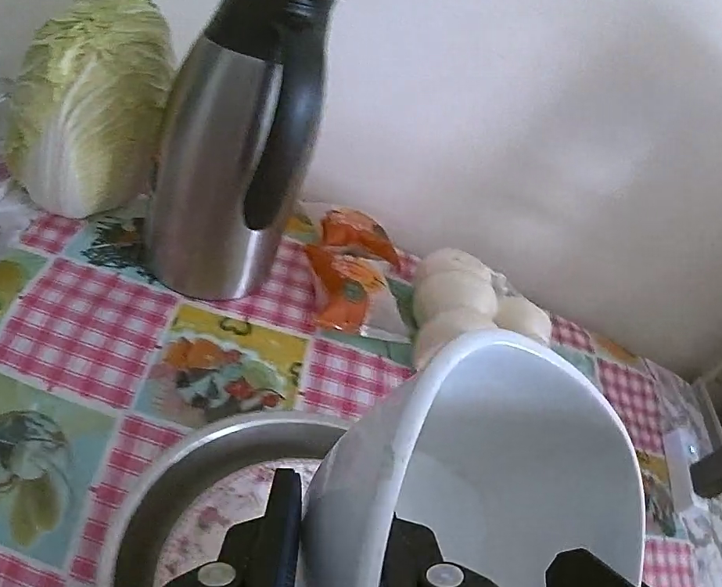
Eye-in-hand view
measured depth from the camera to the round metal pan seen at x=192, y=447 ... 24.4 cm
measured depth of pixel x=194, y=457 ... 24.1 cm
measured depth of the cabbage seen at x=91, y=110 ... 31.0 cm
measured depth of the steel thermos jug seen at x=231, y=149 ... 32.0 cm
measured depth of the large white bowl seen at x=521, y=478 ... 15.1 cm
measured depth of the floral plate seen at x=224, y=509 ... 23.7 cm
